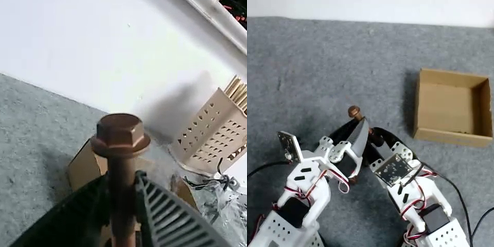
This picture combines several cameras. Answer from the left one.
Give the depth of the point at (101,206) relative to the camera. Use cm. Answer: 10.8
Give the depth of the beige perforated holder at (223,130) relative to the camera. Use cm. Answer: 55.3
Give the depth of the point at (142,191) relative to the camera. Use cm. Answer: 10.6
Give the depth of the point at (79,35) relative to the camera. Use cm. Answer: 46.7
Give the depth of the point at (215,145) relative to the camera. Use cm. Answer: 57.4
Give the depth of the point at (131,111) relative to the camera. Use cm. Answer: 60.6
Please tell me the depth of the point at (72,201) as seen from the camera. Use cm. Answer: 10.7
Depth estimate for the point at (45,85), please. Use cm. Answer: 49.6
